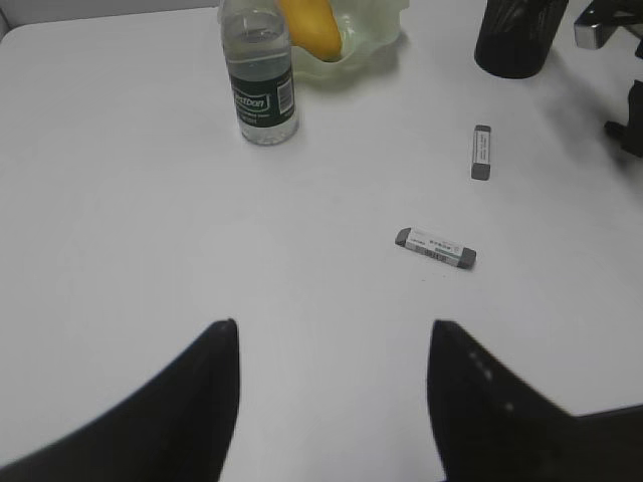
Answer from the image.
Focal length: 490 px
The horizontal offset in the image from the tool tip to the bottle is 6 cm left.
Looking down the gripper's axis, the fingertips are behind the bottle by 34 cm.
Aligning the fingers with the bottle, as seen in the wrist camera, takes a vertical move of 7 cm up.
